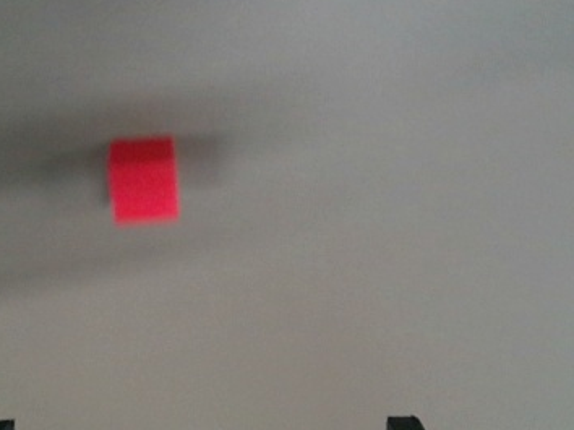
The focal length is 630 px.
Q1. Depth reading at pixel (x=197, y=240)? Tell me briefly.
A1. Its depth is about 39.9 centimetres.

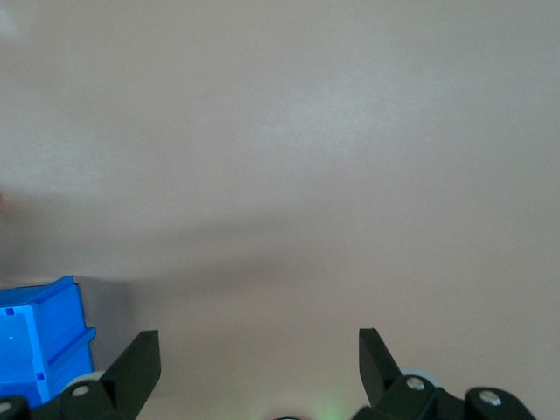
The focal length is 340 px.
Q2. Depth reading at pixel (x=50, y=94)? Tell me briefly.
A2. Its depth is about 63.6 centimetres.

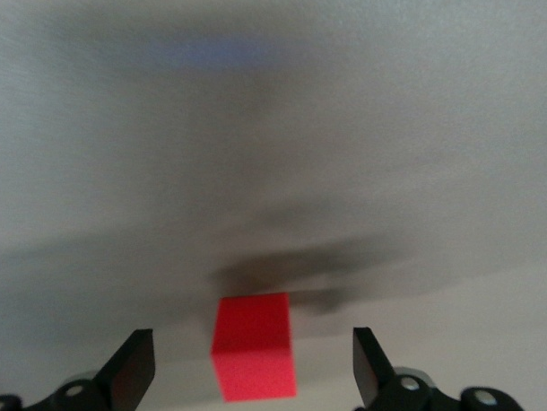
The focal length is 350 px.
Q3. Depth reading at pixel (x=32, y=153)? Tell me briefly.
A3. Its depth is about 14.1 centimetres.

